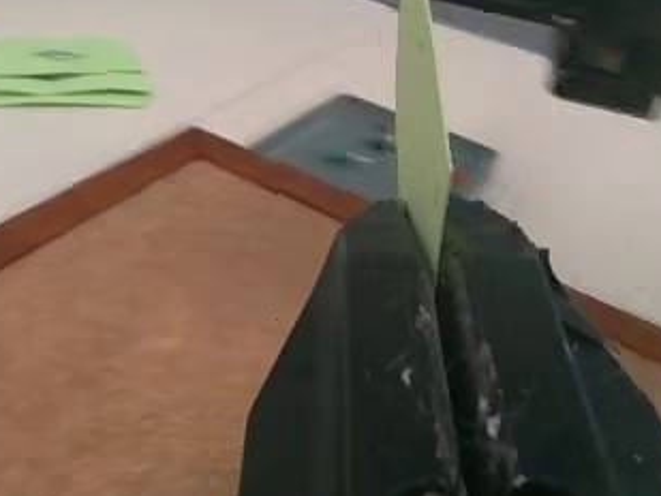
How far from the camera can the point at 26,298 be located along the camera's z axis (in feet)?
0.87

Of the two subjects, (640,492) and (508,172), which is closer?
(640,492)

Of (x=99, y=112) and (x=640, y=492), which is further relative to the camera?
(x=99, y=112)

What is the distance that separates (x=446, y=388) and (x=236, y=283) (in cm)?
22.6

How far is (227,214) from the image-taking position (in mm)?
322

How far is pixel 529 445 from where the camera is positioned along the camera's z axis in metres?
0.06

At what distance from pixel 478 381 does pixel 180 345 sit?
20.2cm

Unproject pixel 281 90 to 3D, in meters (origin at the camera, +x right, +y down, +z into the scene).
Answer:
(-0.026, -0.085, 0.450)

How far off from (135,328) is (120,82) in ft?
0.65

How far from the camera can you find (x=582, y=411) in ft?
0.21

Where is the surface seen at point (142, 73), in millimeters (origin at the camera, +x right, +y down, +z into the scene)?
(-98, -91, 436)

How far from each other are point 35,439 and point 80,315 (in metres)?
0.05

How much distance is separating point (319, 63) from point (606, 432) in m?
0.45

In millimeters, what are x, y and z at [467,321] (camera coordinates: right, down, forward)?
(11, 6, 69)

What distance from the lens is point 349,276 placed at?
74 mm

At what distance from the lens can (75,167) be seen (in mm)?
352

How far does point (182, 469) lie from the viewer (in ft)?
0.73

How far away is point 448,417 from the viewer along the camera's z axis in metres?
0.06

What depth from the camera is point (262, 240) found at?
310mm
